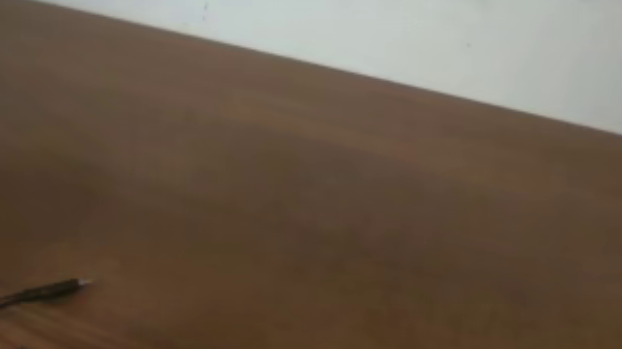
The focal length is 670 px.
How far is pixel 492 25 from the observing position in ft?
1.900

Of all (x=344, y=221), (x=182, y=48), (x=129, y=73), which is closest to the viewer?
(x=344, y=221)

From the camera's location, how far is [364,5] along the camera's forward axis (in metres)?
0.615

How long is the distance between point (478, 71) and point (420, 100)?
0.060 meters

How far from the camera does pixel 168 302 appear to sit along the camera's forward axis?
14.29 inches

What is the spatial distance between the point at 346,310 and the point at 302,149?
0.578 ft

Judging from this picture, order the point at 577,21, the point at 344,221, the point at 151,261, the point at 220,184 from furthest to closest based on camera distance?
the point at 577,21, the point at 220,184, the point at 344,221, the point at 151,261

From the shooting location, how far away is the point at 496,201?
47.2cm

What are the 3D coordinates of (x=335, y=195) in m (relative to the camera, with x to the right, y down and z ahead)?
(0.018, 0.014, 0.463)

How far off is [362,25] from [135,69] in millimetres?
210

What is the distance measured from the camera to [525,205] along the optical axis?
0.470 meters

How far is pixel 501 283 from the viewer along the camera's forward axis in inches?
15.47

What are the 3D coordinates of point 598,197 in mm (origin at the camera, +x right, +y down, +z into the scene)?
(216, 17, 485)

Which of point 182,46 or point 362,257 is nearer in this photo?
point 362,257

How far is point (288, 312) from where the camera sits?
36.2cm

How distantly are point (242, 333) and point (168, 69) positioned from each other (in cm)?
34.1

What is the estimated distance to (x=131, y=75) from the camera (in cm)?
60.4

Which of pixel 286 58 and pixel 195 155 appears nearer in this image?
pixel 195 155

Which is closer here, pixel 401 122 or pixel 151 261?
pixel 151 261

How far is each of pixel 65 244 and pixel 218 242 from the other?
0.280 feet

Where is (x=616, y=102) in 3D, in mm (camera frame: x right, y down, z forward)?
(272, -64, 569)

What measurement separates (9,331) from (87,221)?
0.092 metres

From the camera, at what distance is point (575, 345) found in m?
0.352
